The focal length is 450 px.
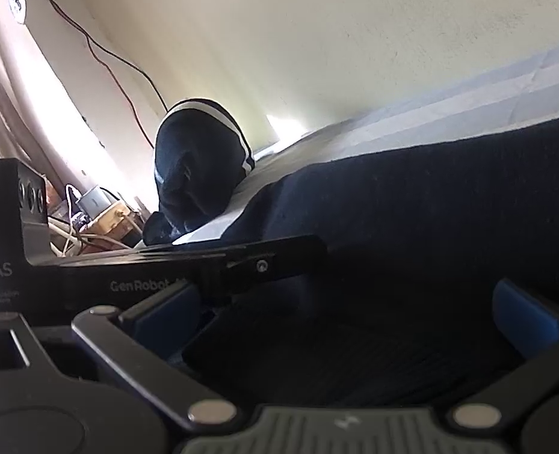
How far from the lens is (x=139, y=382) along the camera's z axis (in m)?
0.071

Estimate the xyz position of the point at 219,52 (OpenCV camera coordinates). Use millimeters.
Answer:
(-104, -279, 688)

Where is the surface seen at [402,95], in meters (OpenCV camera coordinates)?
(0.156, -0.168, 0.543)

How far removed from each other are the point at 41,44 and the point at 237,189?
0.521 meters

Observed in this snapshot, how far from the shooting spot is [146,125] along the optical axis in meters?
0.876

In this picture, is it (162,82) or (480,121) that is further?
(162,82)

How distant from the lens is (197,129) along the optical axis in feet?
1.936

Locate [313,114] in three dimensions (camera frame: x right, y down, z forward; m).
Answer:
(0.049, -0.169, 0.663)

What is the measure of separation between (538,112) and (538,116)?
0.010 metres

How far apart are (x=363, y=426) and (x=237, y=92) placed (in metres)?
0.721

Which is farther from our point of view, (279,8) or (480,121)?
(279,8)

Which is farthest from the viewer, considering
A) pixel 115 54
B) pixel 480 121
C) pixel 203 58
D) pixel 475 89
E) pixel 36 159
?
pixel 36 159

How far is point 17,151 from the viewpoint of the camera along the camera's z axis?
1.043 meters

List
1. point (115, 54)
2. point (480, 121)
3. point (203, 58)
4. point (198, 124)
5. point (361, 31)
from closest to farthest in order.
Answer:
point (480, 121) → point (361, 31) → point (198, 124) → point (203, 58) → point (115, 54)

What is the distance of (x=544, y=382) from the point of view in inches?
2.45

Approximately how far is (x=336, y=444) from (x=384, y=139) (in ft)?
1.363

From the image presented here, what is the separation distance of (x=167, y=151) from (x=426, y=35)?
361 millimetres

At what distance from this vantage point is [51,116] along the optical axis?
88.3 centimetres

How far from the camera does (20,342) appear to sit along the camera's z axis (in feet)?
0.253

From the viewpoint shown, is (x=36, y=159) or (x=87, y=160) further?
(x=36, y=159)

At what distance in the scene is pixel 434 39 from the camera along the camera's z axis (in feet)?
1.525

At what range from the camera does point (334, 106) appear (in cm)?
62.8
